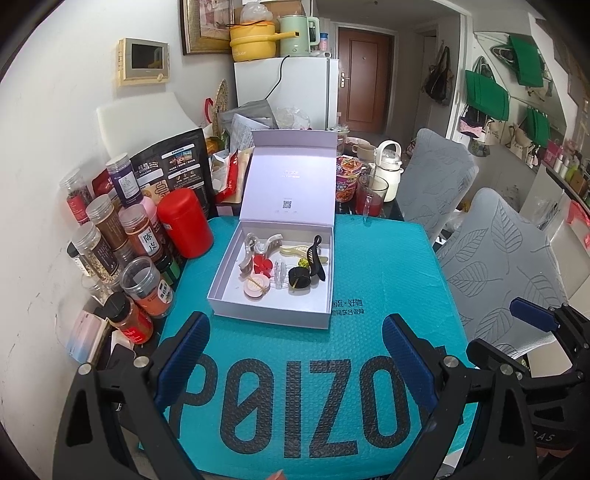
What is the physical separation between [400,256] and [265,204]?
0.352 meters

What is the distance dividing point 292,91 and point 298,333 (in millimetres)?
1060

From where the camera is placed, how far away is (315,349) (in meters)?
0.370

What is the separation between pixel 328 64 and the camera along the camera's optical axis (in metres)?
0.791

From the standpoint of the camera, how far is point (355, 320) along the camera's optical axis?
0.406 meters

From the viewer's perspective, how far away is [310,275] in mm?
456

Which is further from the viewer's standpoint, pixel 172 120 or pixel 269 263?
pixel 172 120

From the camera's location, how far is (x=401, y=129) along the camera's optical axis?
9.481 ft

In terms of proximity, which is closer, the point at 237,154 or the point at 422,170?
the point at 237,154

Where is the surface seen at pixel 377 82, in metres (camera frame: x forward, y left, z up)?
(2.881, -1.421, 2.831)

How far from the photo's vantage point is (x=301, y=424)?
0.275 meters

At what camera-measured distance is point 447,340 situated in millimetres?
352

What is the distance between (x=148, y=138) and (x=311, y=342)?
2.176ft

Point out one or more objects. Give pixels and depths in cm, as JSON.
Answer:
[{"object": "pale lilac gift box", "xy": [271, 311], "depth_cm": 37.9}, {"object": "noodle cup", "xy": [347, 177], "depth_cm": 61.2}, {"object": "red canister", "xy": [186, 226], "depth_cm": 46.3}, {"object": "teal bubble mailer", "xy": [387, 281], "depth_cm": 46.6}, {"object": "black scrunchie", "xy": [299, 278], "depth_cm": 44.0}, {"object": "red flower clip", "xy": [262, 264], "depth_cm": 47.0}]

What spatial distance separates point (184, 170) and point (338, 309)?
1.584 ft

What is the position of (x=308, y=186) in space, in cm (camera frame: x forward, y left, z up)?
(53.2, -3.5, 15.2)

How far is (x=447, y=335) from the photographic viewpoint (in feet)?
1.180

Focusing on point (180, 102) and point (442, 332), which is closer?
point (442, 332)
